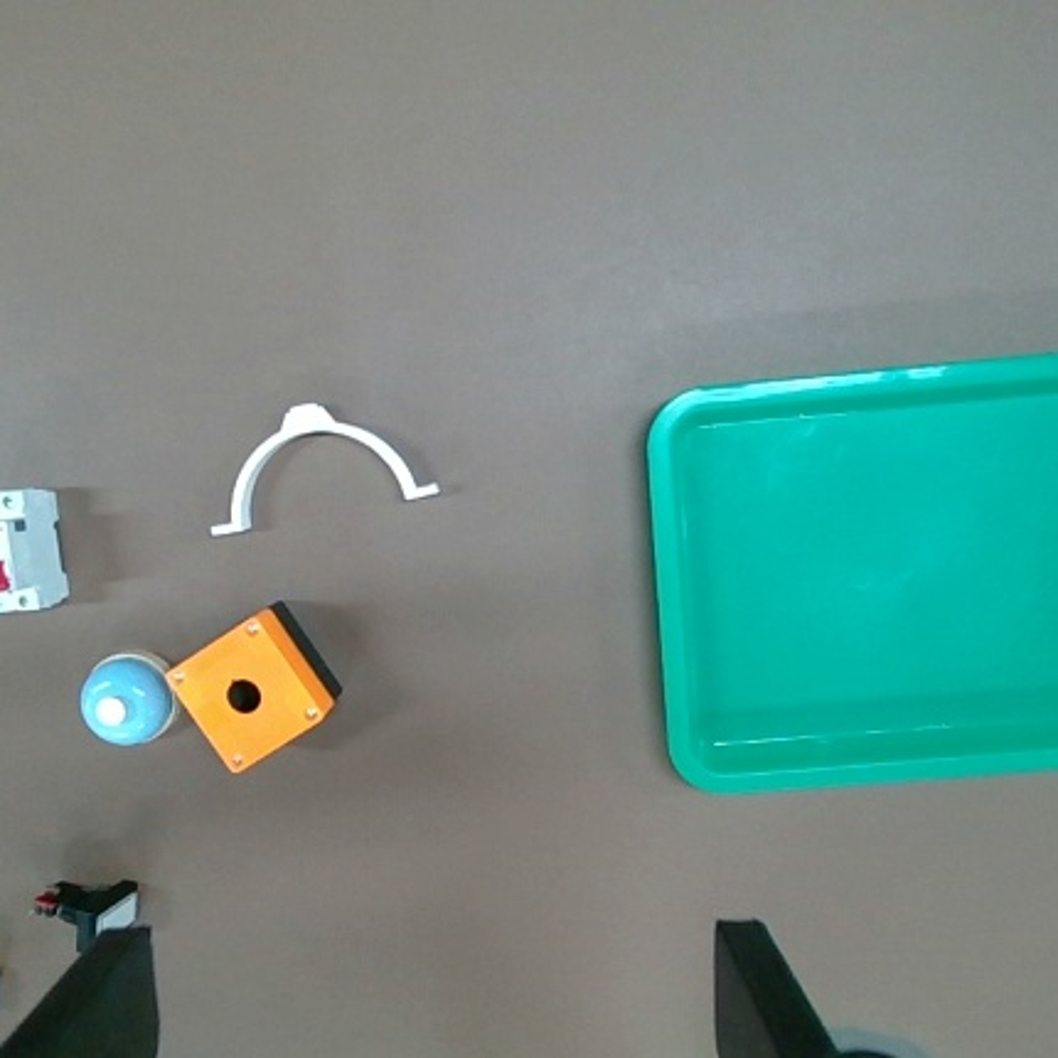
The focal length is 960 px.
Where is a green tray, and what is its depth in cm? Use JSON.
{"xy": [926, 567], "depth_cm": 62.2}
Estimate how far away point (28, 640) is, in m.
0.664
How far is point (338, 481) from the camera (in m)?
0.634
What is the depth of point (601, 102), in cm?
58.6
